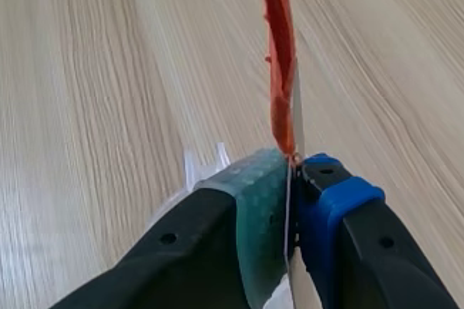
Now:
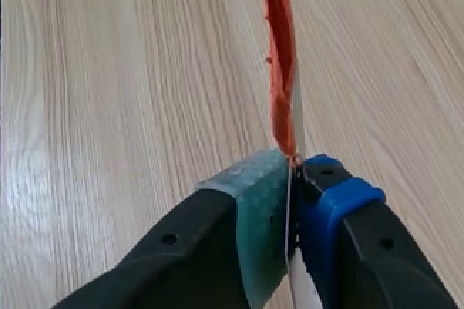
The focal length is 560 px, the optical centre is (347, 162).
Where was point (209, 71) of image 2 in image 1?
[118, 49]
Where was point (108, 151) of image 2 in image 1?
[24, 117]
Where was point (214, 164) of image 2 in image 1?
[119, 122]
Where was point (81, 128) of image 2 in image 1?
out of view
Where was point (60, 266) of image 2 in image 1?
out of view
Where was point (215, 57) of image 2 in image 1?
[123, 37]
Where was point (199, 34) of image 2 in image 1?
[110, 19]
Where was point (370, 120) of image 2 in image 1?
[258, 81]
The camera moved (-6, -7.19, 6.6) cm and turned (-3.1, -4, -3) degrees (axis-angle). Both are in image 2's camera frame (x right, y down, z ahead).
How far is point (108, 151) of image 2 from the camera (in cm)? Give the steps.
Same point in image 1: (24, 117)
Lens distortion: too large to triangulate
Depth by eye ≈ 43.8 cm
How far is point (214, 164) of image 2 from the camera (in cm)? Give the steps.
Same point in image 1: (119, 122)
Lens distortion: small
Corrected for the turn = (119, 122) rotated by (3.1, 4, 3) degrees = (165, 82)
Shift in y = 82 - 164 = -82 px
Pixels from centre = 82 - 162 = -80 px
Depth = (focal length * move down - pixels from centre * move ahead) / shift = (560 * (-7.19) - (-80) * 6.6) / (-82) = (-4026.4 - (-528)) / (-82) = -3498.4 / (-82) = 42.7 cm
